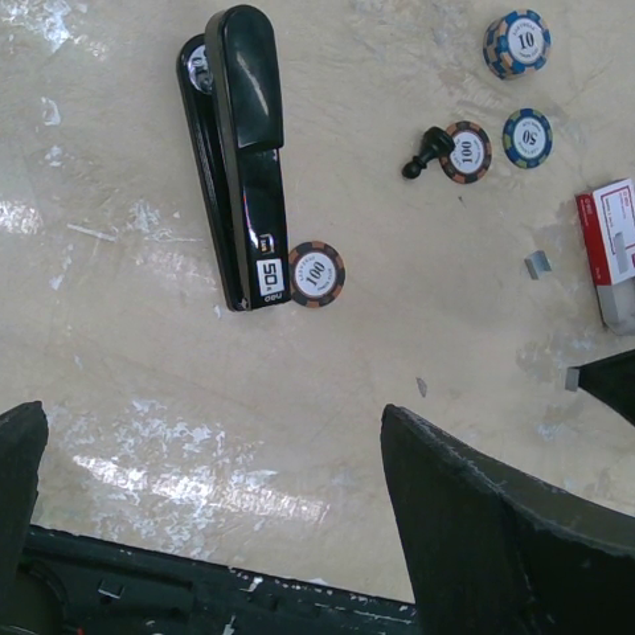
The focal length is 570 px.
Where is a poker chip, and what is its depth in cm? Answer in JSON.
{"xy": [315, 258], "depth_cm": 34.1}
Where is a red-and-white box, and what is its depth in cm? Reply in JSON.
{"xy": [615, 245], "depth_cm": 39.4}
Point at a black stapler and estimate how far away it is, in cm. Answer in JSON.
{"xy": [229, 58], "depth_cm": 25.2}
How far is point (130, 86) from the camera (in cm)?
30.5
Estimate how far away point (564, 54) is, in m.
0.388
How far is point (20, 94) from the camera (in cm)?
28.9
